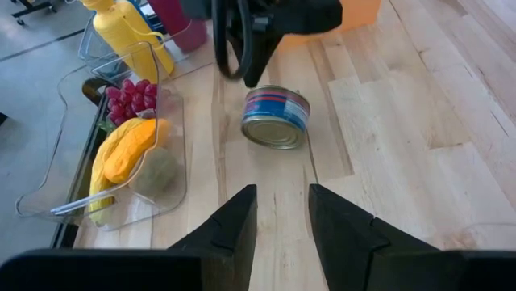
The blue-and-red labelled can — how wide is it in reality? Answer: about 76 mm
